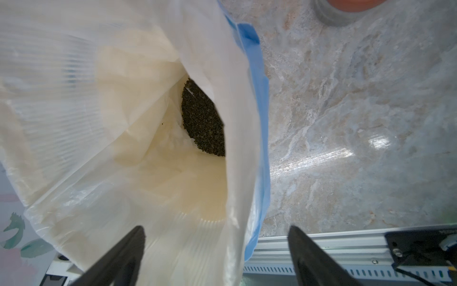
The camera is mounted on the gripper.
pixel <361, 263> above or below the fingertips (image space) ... below
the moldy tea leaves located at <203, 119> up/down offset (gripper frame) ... 31 millimetres down
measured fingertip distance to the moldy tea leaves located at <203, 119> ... 296 millimetres
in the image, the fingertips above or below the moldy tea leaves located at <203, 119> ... below
